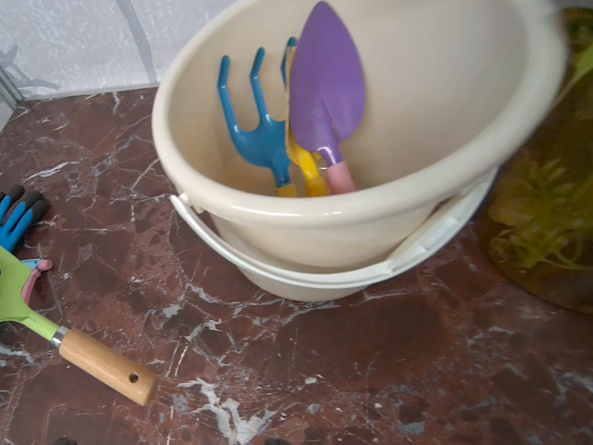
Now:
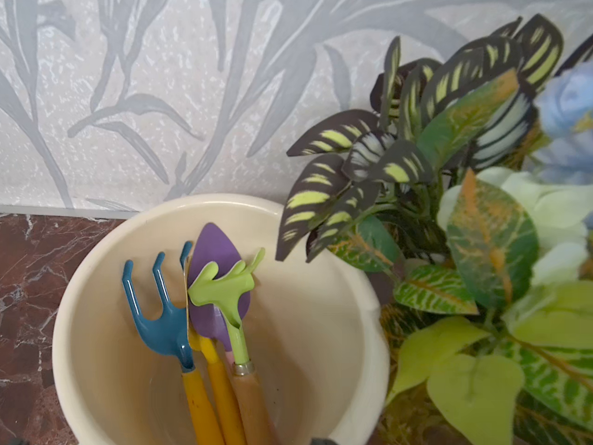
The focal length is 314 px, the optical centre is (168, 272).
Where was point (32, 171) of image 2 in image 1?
[117, 41]
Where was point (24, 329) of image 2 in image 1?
[117, 189]
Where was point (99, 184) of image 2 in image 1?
[184, 46]
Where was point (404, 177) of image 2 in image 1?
out of view
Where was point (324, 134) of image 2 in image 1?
out of view
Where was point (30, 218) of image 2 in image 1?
[116, 94]
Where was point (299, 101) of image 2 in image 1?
out of view
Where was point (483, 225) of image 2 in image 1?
out of view
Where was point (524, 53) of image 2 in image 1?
out of view
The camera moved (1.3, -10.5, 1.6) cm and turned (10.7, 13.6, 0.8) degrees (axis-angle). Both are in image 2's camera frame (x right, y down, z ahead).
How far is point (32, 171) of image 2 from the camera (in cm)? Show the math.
Same point in image 1: (117, 41)
Lens distortion: small, but non-square pixels can throw off triangulation
Depth by eye ≈ 57.1 cm
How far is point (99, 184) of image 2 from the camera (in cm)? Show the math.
Same point in image 1: (184, 46)
Lens distortion: small, but non-square pixels can throw off triangulation
Depth by eye ≈ 55.8 cm
